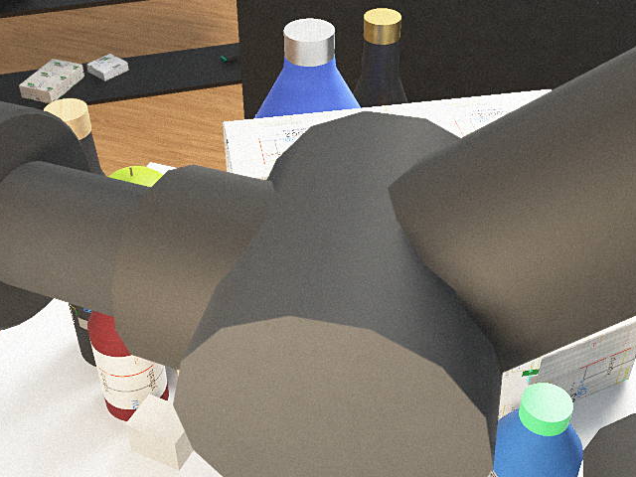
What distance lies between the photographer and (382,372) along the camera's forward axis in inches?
8.67

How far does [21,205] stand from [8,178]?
0.01 metres

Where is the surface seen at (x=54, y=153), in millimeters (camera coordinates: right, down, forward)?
(-100, -32, 334)

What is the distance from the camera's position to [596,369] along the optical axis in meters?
0.69

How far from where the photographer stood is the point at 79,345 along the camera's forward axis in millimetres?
751

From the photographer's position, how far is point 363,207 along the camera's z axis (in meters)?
0.25

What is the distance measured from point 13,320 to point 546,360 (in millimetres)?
423

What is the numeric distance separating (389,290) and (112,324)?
0.44 metres

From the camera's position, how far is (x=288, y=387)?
0.23m

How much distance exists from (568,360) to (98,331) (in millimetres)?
346

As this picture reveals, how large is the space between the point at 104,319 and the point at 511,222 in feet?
1.49

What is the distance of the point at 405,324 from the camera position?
0.22 m

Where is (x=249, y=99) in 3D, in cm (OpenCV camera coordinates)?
(-9.2, -18.7, 119.4)

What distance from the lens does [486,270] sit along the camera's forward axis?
232mm

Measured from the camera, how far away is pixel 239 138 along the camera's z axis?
0.47 metres

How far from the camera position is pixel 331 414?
23.5 cm

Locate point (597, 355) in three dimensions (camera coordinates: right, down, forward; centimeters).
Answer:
(21.2, 8.9, 67.4)
